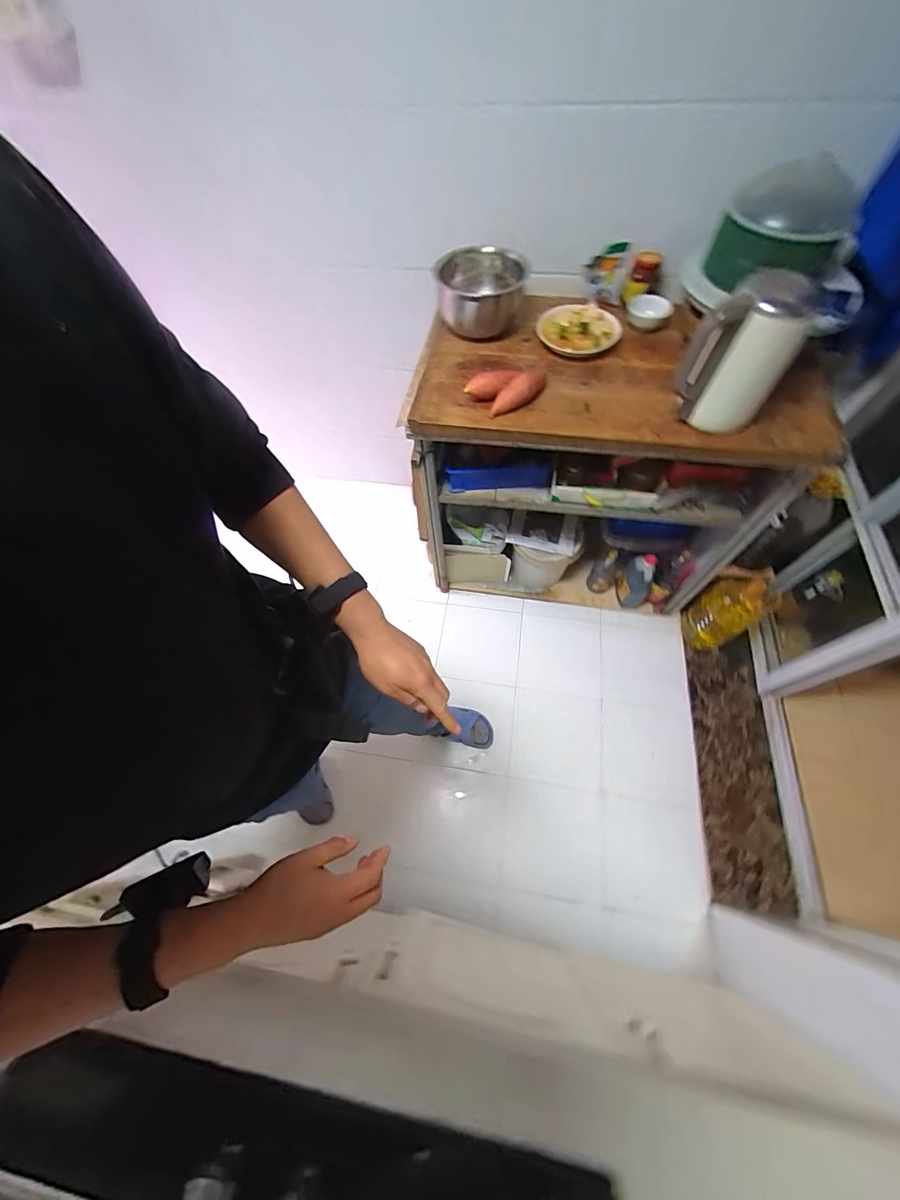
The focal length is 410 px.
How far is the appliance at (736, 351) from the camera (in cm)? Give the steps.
Edge pixels: (796, 273), (688, 425)
True size ≈ 35.2 cm
Size in pixels = √((796 - 688)² + (425 - 273)²) = 186 px
Distance from the camera = focal length × true size / size in pixels = 410 × 35.2 / 186 = 77.6 cm
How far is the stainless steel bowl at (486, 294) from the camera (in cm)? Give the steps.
Edge pixels: (480, 246), (480, 342)
True size ≈ 24.2 cm
Size in pixels = 342 - 246 = 96 px
Distance from the camera = focal length × true size / size in pixels = 410 × 24.2 / 96 = 103.4 cm
